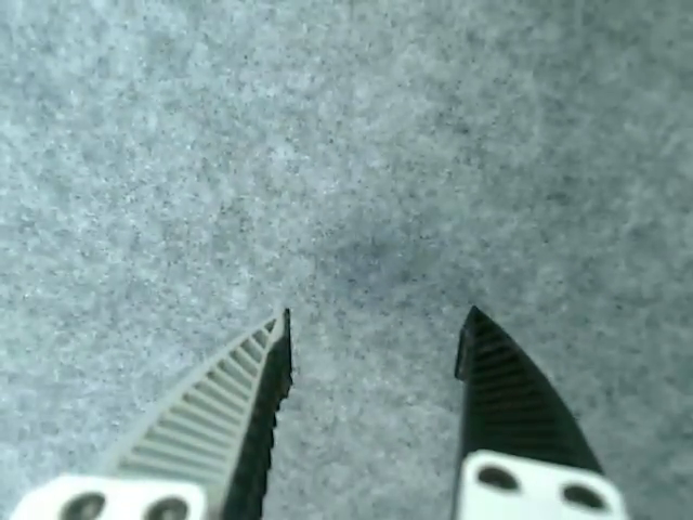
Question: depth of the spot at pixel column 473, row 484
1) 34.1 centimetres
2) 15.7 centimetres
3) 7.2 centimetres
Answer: 3) 7.2 centimetres

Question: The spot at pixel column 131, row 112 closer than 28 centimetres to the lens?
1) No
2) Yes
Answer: 2) Yes

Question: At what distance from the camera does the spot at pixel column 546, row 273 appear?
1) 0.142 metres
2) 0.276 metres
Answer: 1) 0.142 metres

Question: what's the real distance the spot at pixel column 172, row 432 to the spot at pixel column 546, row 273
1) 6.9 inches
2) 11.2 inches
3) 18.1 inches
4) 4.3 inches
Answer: 4) 4.3 inches

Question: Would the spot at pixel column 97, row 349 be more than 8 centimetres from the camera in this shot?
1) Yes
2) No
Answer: 1) Yes

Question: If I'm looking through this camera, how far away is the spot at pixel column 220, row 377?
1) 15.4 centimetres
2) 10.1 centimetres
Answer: 2) 10.1 centimetres

